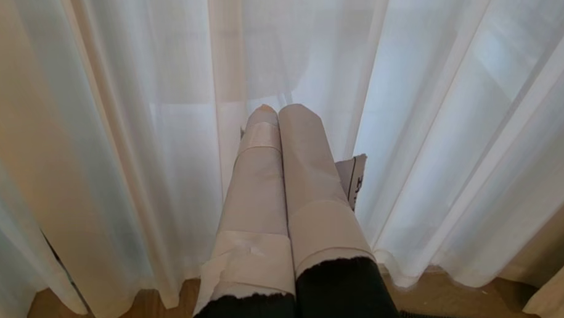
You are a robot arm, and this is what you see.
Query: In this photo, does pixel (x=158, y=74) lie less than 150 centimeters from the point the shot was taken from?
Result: yes
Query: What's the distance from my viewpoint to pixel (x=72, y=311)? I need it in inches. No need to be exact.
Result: 46 inches
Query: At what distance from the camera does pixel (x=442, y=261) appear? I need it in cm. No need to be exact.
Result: 130 centimeters
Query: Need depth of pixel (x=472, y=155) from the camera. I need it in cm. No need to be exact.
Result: 90 centimeters
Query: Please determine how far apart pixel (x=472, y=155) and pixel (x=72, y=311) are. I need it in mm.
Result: 1181 millimeters
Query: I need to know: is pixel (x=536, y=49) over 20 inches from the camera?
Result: yes
